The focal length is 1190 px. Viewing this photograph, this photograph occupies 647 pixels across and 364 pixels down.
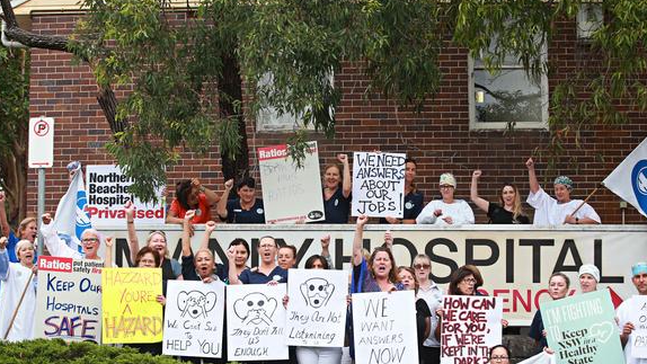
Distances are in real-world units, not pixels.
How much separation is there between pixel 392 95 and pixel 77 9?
15.3ft

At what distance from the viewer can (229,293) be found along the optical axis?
1075cm

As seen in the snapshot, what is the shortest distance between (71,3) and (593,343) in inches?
364

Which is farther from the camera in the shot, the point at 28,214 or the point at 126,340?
the point at 28,214

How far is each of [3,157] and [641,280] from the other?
20.1m

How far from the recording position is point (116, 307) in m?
10.9

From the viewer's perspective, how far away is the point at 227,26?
1241cm

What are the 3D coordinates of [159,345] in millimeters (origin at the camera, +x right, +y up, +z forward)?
(-1523, -1518, 11107)

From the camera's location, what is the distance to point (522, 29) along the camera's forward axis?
1236cm

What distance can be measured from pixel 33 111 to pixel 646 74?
27.1 ft

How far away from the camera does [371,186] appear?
40.5ft

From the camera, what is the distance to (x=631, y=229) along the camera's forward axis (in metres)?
12.1

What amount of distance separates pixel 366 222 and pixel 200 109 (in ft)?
7.02

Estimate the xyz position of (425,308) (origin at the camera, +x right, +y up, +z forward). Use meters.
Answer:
(0.91, -1.13, 10.68)

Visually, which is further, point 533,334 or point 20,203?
point 20,203

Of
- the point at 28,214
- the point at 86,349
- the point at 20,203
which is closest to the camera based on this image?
the point at 86,349

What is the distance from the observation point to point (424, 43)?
13368 millimetres

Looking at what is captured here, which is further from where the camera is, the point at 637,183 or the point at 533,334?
the point at 637,183

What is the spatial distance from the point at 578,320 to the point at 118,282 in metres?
4.11

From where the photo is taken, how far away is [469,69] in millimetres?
15852

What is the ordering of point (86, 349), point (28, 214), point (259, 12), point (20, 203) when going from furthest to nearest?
point (20, 203) → point (28, 214) → point (259, 12) → point (86, 349)

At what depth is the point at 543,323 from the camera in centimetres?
1019

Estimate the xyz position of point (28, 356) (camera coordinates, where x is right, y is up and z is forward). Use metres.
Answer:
(-2.46, -1.46, 9.98)
